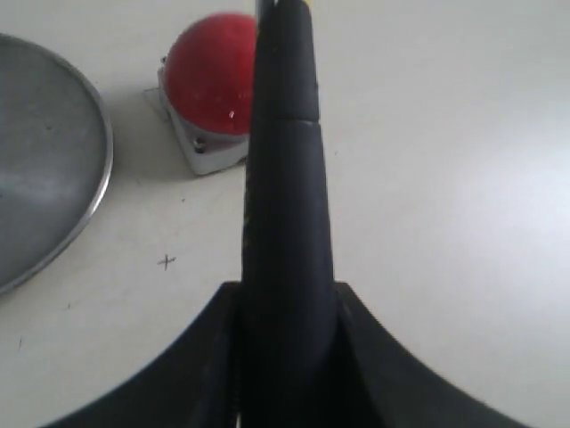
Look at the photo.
Input: Where in the image can you see the small pen cross?
Output: (x=165, y=261)
Input: What's the distance from my viewpoint to the spot at (x=407, y=74), in metres? A rough figure will do.
Output: 0.39
Input: Is the spot at (x=116, y=175) nearer than 0.7 m to the camera or not?
Output: Yes.
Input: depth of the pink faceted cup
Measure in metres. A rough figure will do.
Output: Pink faceted cup not visible.
Input: is the red button further away than 0.2 m from cam
Output: Yes.
Input: Where in the image can you see a plate?
Output: (x=44, y=169)
